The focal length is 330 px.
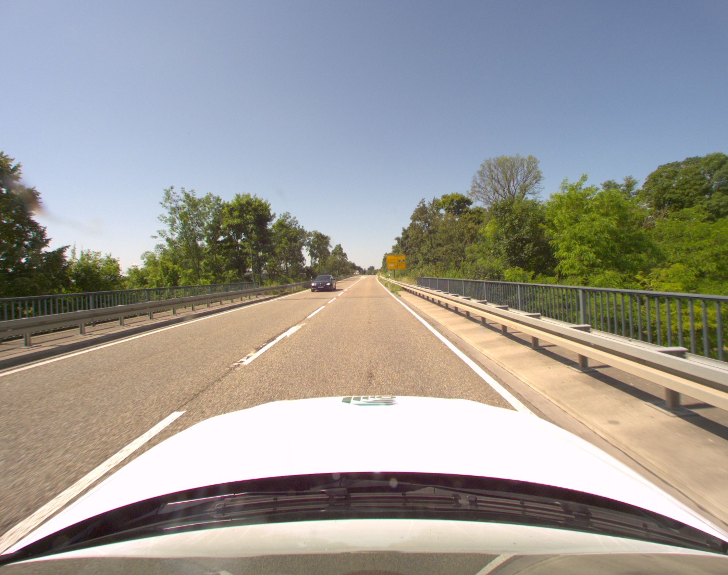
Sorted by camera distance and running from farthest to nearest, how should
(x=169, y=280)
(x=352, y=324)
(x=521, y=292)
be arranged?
(x=169, y=280), (x=352, y=324), (x=521, y=292)

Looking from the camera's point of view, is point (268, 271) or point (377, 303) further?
point (268, 271)

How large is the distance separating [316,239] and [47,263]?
195 ft

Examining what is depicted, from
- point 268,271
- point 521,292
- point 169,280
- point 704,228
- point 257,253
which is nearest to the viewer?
point 521,292

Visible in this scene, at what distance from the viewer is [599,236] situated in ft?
68.7

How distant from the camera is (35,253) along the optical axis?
18.4 m

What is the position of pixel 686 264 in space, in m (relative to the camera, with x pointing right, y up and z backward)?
(20.30, 1.46, -20.86)

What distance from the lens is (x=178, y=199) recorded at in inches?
1175

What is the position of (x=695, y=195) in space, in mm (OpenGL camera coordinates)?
(54243, 14869, -53592)

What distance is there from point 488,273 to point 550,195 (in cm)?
989

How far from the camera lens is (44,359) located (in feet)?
20.6

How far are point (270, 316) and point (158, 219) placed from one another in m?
23.3

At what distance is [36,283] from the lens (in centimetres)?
1613

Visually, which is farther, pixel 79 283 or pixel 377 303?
pixel 79 283

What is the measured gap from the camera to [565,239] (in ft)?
73.2

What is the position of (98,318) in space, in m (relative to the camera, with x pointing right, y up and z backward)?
(-6.82, -0.78, -8.57)

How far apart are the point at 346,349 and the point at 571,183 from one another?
955 inches

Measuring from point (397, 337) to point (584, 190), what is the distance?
25.1 m

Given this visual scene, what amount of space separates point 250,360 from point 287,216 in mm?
56683

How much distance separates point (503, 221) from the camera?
25743 mm

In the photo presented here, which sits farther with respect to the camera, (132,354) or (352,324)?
(352,324)

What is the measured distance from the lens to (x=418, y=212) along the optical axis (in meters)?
47.0

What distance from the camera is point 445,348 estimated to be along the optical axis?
252 inches
